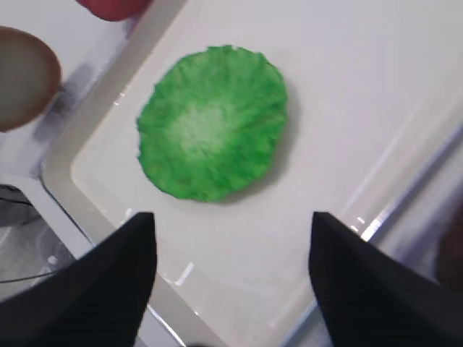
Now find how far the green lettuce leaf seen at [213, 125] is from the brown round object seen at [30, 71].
approx. 7.3 in
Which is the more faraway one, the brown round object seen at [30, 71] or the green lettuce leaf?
the brown round object
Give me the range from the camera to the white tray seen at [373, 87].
approx. 9.5 in
